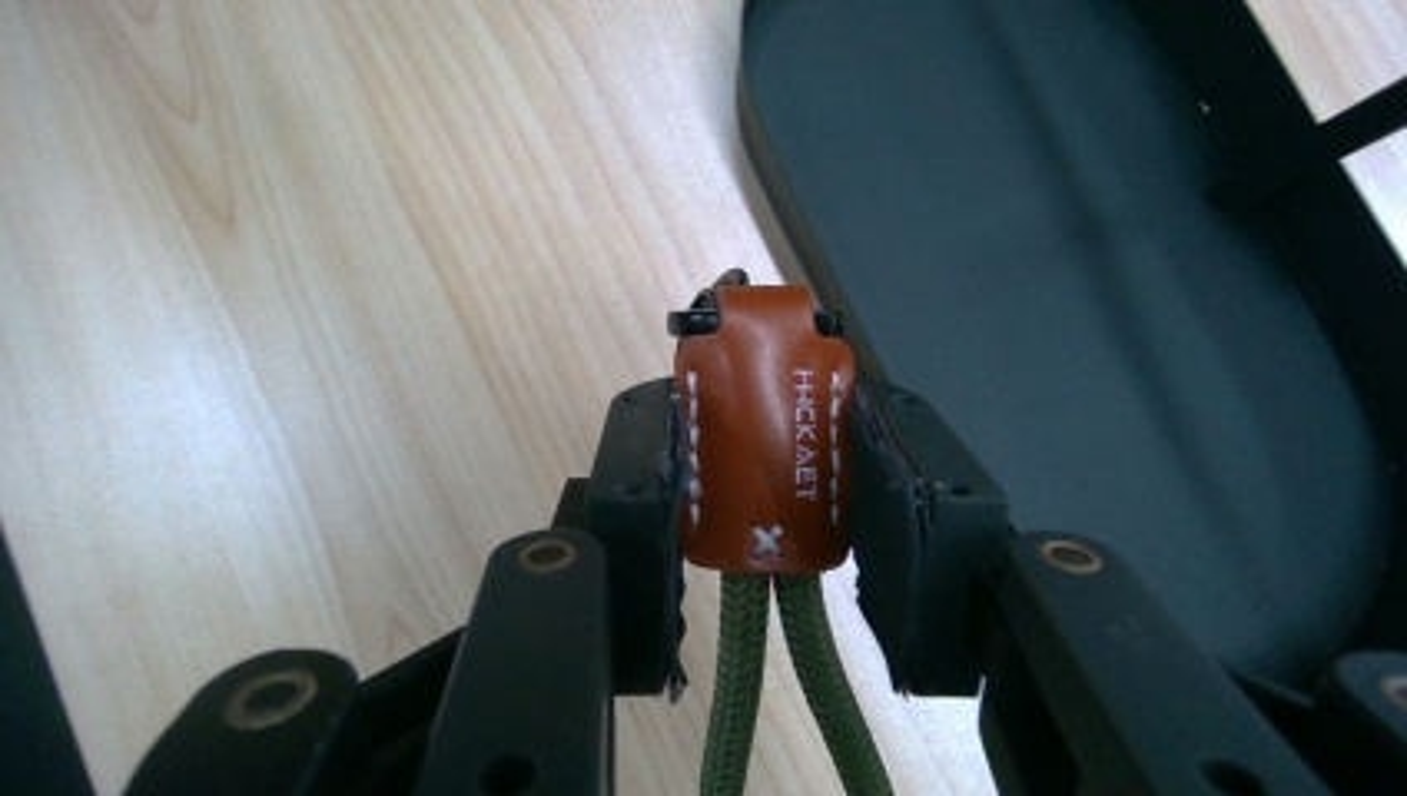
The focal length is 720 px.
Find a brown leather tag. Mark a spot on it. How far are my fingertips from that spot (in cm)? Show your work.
Where the fingertips would meet: pixel (759, 439), depth ≈ 11.2 cm
Brown leather tag: pixel (764, 436), depth ≈ 8.9 cm
Ahead = object depth - fingertip depth = 8.9 - 11.2 = -2.3 cm
Right of the fingertips ≈ -0.1 cm
Down from the fingertips ≈ -0.2 cm
Total distance = sqrt(ahead^2 + right^2 + down^2) = sqrt((-2.3)^2 + (-0.1)^2 + (-0.2)^2) = 2.3 cm
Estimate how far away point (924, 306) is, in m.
0.237
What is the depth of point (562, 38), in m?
0.246
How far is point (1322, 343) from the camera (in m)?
0.236
